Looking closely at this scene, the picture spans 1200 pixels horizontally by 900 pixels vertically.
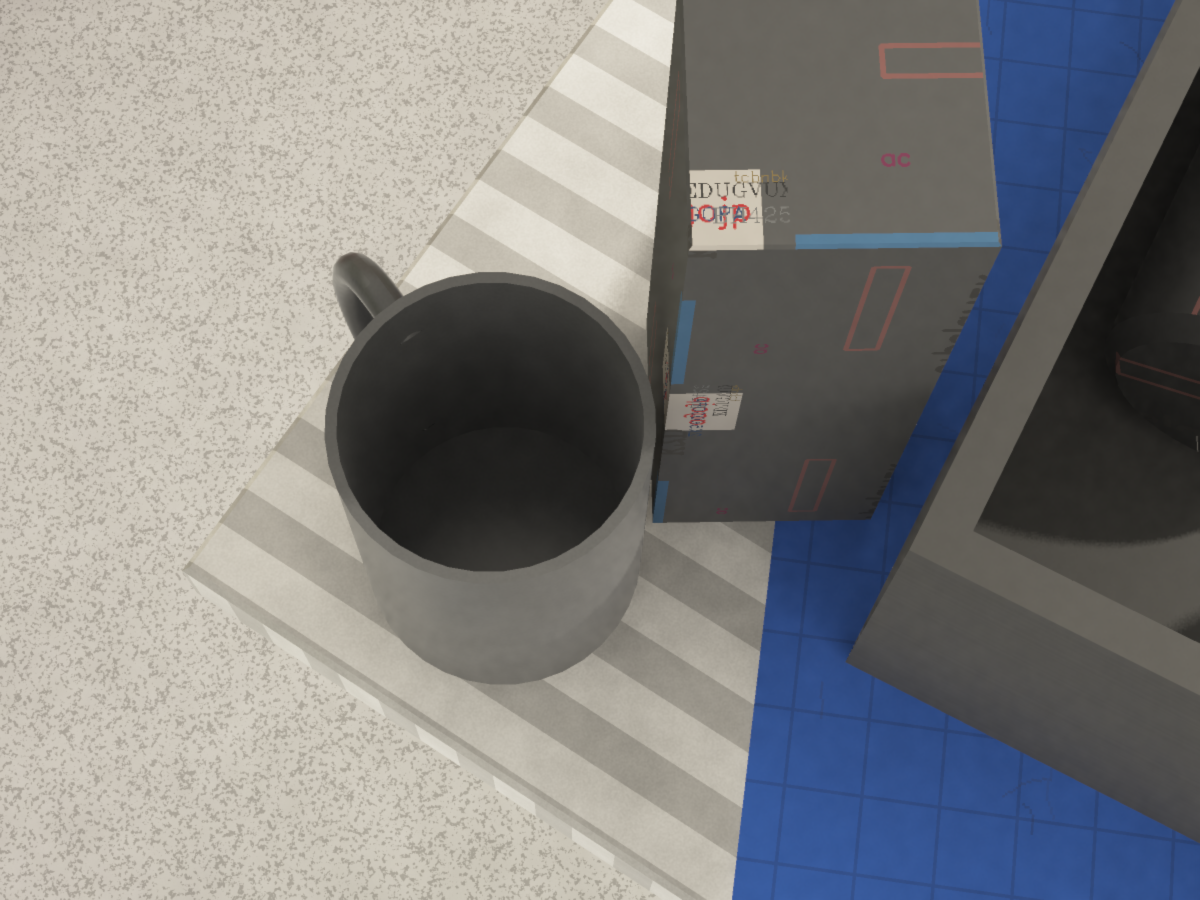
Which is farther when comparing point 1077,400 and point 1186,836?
point 1077,400

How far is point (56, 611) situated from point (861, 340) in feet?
3.398

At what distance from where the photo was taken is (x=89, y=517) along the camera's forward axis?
1425 millimetres

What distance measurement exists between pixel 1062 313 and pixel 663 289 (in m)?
0.103

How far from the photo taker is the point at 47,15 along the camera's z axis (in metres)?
1.558

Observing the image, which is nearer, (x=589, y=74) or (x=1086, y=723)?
(x=1086, y=723)

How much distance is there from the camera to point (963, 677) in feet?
1.824

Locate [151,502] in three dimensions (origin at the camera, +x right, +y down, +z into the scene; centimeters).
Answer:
(-32.0, 3.8, 142.9)

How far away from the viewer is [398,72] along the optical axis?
1.546 meters

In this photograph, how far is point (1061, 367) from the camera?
2.066 ft

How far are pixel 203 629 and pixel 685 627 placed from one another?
0.854 meters

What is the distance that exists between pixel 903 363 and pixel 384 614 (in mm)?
187

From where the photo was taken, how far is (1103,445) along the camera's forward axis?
621mm

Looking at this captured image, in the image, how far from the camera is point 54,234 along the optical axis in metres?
1.497

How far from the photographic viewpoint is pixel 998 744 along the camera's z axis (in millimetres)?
593

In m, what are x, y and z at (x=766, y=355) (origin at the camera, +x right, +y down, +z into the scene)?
(0.040, -0.023, 0.484)

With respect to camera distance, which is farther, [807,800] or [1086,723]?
[807,800]
